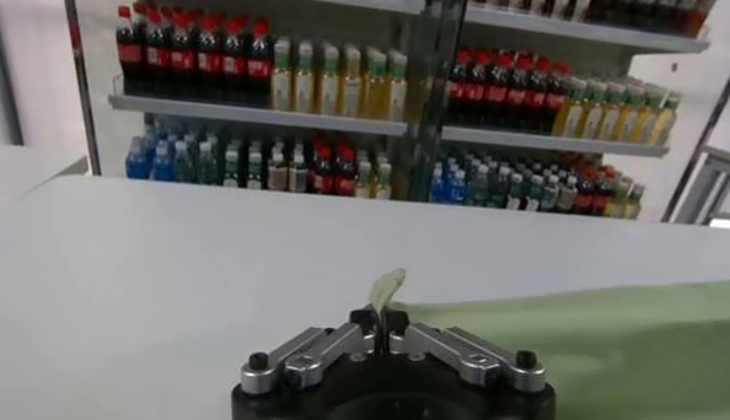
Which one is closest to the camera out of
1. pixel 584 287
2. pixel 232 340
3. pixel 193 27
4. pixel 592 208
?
pixel 232 340

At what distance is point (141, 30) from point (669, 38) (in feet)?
5.34

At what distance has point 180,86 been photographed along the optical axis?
119.7cm

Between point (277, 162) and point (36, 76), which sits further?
point (36, 76)

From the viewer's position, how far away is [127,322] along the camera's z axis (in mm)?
274

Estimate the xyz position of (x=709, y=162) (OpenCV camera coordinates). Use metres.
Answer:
(1.101, -0.150, 1.318)

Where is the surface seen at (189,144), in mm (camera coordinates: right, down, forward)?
(-556, -208, 1271)

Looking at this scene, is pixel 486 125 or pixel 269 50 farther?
pixel 486 125

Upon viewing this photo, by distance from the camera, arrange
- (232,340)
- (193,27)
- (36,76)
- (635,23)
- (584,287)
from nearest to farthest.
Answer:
(232,340) < (584,287) < (193,27) < (635,23) < (36,76)

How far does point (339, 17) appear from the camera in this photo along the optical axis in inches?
57.10

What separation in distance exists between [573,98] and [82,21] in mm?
1515

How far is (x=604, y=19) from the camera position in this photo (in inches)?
52.74

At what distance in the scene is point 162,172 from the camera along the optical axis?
1.25 meters

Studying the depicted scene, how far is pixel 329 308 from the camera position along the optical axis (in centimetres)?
32.0

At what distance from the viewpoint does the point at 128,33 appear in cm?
111.9

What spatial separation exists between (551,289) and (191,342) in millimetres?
326

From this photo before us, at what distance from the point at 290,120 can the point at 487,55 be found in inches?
25.94

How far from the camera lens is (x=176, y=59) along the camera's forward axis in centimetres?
115.5

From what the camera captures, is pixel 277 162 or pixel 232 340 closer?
pixel 232 340

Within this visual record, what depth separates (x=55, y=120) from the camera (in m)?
1.81

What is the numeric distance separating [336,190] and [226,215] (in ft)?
3.14

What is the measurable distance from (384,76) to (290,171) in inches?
16.54

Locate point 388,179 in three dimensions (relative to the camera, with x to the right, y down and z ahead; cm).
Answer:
(8.0, -10.1, 138.2)
